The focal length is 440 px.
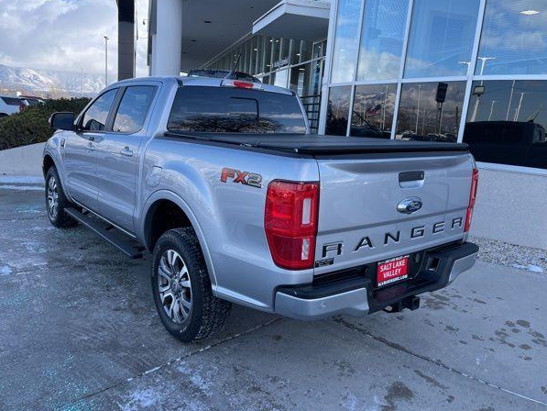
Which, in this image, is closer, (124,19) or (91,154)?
(91,154)

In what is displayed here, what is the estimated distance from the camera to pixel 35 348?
3005 mm

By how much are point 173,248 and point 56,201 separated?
339cm

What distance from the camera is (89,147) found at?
450 cm

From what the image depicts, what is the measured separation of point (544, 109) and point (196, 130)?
4804 millimetres

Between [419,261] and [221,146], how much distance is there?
160 centimetres

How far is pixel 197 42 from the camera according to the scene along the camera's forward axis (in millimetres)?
23803

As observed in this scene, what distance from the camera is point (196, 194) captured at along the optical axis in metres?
2.83

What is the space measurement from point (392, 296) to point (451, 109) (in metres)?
4.95

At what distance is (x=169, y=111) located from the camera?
11.8 ft

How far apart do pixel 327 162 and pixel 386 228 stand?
2.16 feet

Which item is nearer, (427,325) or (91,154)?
(427,325)

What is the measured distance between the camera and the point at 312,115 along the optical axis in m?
11.8

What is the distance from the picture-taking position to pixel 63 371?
9.08ft

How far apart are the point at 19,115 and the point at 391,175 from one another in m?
11.6

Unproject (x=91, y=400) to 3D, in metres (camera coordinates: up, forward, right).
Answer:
(-1.12, 2.52, -1.05)

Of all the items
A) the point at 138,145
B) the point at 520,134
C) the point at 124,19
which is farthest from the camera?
the point at 124,19

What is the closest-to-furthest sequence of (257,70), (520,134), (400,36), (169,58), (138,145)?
(138,145), (520,134), (400,36), (169,58), (257,70)

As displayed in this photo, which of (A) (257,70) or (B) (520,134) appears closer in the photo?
(B) (520,134)

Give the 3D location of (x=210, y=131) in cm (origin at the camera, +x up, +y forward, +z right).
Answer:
(65, 381, -55)

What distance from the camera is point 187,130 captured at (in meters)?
3.65

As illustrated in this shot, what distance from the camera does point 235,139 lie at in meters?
2.98

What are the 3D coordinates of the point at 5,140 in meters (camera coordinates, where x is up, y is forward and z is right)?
(1.61, 10.81, -6.67)
